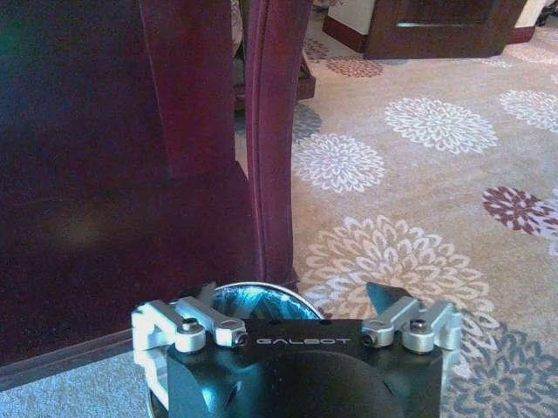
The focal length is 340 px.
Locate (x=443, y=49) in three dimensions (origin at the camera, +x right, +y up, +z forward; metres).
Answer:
(0.934, 0.897, 1.879)

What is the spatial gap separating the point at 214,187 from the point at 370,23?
1.420 m

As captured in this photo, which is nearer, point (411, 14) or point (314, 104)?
point (314, 104)

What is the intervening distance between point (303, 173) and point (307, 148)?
0.144m

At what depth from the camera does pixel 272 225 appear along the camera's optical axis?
24.45 inches

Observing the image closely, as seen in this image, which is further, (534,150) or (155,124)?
(534,150)

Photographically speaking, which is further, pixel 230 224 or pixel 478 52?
pixel 478 52

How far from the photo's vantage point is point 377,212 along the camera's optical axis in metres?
0.980

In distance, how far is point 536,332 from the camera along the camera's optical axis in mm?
735

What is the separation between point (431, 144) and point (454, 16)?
1018 mm

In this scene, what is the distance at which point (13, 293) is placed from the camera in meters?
0.673

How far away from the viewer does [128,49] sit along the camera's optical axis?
699 mm

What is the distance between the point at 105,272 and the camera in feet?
2.353

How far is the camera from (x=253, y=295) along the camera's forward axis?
0.487 meters

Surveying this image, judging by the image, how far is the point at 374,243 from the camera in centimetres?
89.7

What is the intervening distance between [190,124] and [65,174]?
0.322 meters

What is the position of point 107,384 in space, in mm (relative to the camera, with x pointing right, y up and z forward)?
(-311, -324, 627)
